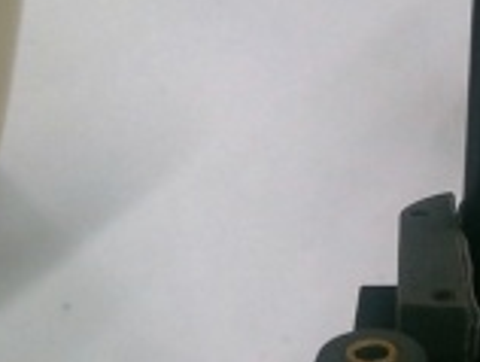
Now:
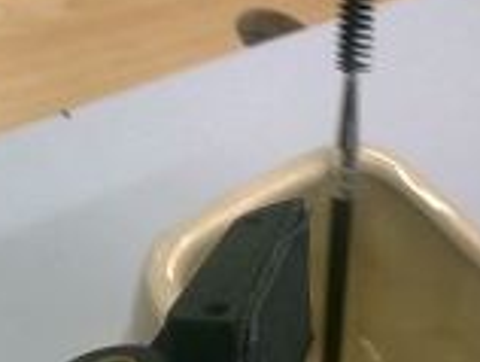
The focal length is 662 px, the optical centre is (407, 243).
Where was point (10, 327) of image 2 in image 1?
out of view
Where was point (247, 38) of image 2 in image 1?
out of view
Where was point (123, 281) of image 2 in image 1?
out of view
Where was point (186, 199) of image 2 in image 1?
out of view
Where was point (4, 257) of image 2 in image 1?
out of view
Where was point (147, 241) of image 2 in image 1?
out of view
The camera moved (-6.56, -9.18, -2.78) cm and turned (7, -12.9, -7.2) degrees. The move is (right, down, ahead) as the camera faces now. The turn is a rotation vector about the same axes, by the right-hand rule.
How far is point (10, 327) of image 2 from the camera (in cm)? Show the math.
In image 1: out of view, so can't triangulate
Depth ≈ 21.6 cm
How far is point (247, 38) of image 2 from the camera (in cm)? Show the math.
In image 1: out of view, so can't triangulate
Depth ≈ 38.3 cm
